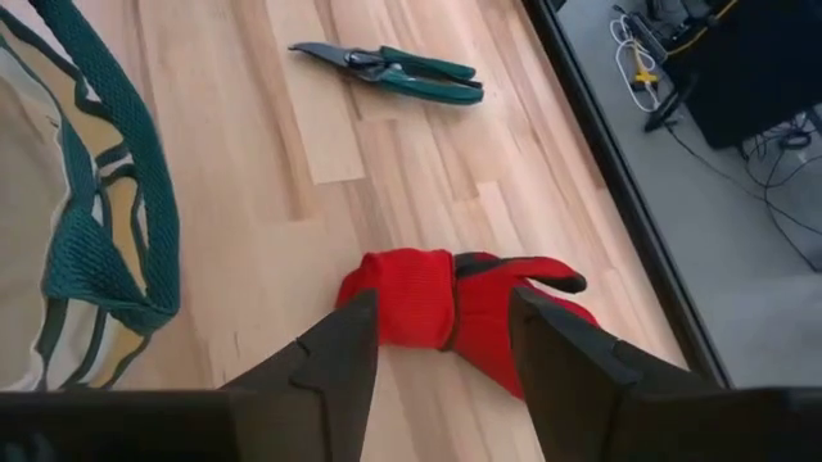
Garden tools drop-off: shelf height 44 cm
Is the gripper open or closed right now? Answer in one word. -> Open
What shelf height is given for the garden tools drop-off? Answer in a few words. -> 44 cm
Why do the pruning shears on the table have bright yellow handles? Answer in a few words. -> Their handles are actually green.
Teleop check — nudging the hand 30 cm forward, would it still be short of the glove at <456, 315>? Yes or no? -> no
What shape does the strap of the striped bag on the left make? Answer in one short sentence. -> The strap makes a curved loop.
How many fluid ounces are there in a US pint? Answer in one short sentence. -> There are 16 fluid ounces in a US pint.
